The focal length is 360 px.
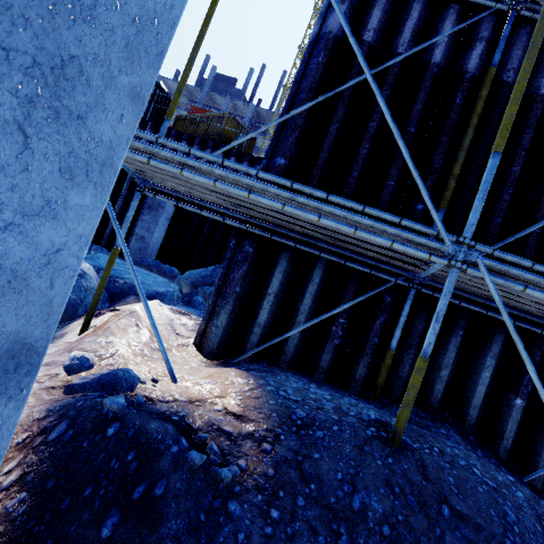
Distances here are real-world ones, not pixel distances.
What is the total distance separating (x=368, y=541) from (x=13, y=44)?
285cm

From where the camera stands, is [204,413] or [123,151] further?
[204,413]

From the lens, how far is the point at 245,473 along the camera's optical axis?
2357mm

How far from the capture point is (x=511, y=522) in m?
2.65

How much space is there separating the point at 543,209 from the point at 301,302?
135 inches

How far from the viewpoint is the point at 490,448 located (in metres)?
4.25

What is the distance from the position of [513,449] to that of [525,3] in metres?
5.90

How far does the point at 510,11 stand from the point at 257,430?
623cm

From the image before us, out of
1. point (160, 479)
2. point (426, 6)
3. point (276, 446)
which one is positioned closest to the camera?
point (160, 479)

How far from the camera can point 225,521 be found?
6.59 ft

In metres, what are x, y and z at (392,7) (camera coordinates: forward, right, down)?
(5.54, 1.77, -3.79)

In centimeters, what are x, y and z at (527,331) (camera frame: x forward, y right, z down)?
(451, 337, 79)

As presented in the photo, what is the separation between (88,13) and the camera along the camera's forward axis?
3.16 ft

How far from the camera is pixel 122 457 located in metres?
2.14

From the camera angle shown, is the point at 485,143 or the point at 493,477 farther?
the point at 485,143

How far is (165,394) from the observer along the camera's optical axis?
288 centimetres

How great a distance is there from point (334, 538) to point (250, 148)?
16.1 meters

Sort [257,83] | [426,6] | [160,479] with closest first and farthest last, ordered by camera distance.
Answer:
[160,479] → [426,6] → [257,83]

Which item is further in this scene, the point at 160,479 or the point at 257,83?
the point at 257,83

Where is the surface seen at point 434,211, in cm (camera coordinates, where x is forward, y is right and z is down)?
(319, 145, -52)

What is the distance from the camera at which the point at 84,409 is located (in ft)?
7.68

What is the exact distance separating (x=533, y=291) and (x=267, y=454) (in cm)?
262

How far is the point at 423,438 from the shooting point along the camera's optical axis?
10.7ft
